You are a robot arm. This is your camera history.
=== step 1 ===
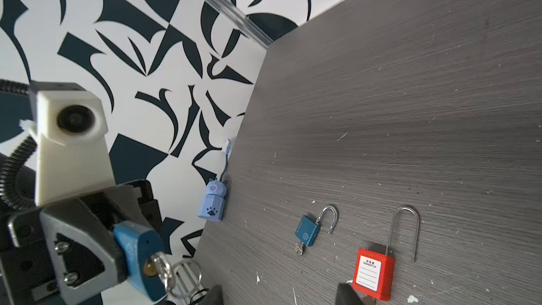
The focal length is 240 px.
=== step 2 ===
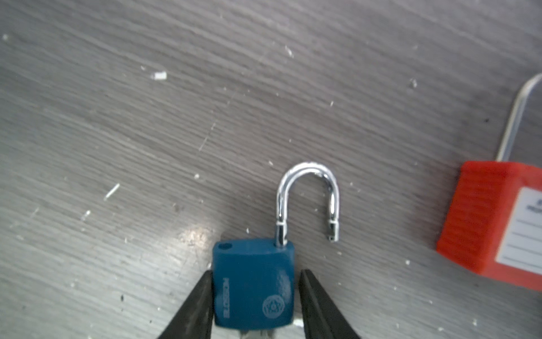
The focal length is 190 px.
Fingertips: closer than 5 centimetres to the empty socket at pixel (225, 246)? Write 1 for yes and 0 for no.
1
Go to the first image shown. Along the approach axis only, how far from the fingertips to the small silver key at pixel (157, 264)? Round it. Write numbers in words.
three centimetres
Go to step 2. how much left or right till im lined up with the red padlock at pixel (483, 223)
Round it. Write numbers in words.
right by ten centimetres
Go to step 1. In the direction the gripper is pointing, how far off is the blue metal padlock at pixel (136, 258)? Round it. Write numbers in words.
three centimetres
